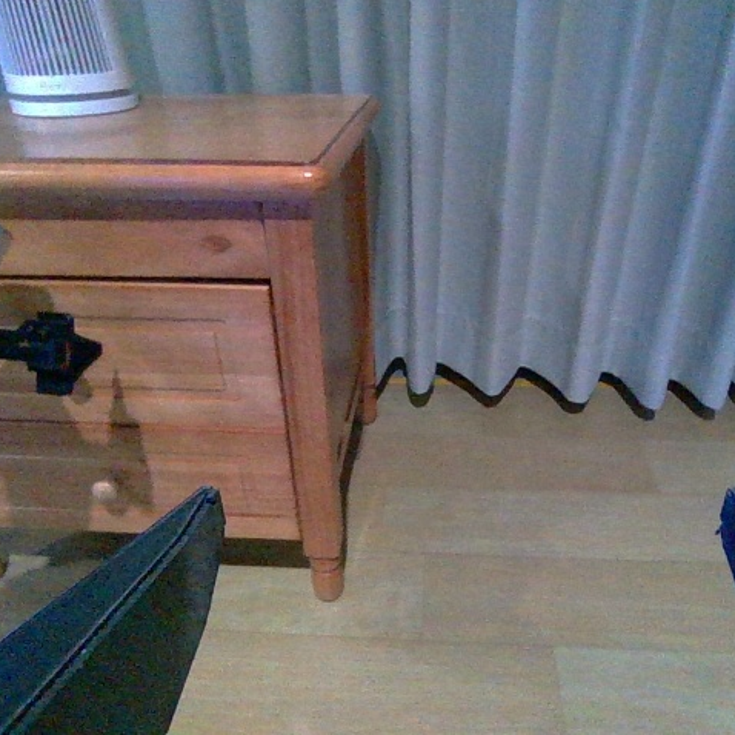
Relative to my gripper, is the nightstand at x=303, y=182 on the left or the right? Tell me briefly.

Left, that's it.

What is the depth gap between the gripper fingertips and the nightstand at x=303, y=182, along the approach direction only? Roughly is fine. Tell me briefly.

38 cm from the fingertips.

